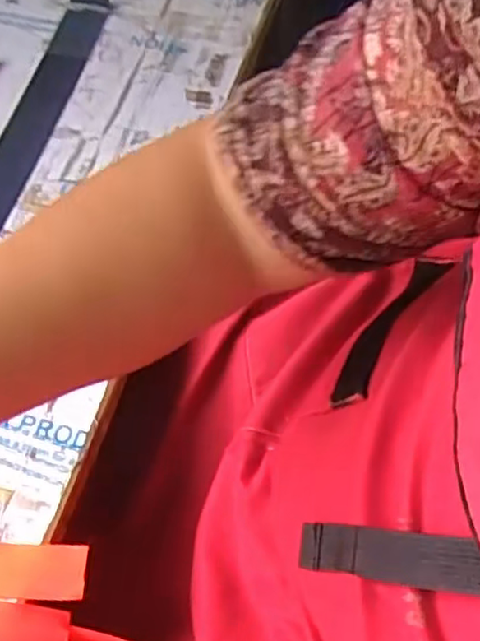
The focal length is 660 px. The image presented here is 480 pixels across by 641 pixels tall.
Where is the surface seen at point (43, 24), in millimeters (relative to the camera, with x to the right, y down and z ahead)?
(-175, -249, 641)

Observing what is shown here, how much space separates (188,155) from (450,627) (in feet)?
0.80

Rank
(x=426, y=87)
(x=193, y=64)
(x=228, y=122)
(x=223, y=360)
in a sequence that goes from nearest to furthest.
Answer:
(x=426, y=87) → (x=228, y=122) → (x=223, y=360) → (x=193, y=64)

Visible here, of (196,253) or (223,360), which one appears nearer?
(196,253)

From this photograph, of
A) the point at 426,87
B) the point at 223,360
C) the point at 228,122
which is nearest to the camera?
the point at 426,87

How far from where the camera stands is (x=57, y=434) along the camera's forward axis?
1.402 ft

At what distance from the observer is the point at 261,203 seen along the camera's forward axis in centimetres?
29.7

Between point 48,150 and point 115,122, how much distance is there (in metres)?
0.06

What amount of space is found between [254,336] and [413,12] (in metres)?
0.27

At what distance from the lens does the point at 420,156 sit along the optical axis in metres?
0.25

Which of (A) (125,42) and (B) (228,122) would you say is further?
(A) (125,42)

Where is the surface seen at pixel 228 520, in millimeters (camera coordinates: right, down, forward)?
(-8, 134, 418)

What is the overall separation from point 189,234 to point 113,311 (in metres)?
0.05

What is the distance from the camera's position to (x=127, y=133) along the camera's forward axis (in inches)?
22.59

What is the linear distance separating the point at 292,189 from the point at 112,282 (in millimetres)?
85

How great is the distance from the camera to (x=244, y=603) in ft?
1.28

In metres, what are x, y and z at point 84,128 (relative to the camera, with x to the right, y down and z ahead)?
(-0.129, -0.148, 0.578)

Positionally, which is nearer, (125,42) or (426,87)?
(426,87)

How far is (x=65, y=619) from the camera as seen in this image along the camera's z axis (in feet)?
1.21

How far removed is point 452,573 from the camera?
26.3 cm

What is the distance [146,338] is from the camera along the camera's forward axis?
313 mm

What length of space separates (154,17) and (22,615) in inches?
20.48

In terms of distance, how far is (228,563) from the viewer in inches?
16.10
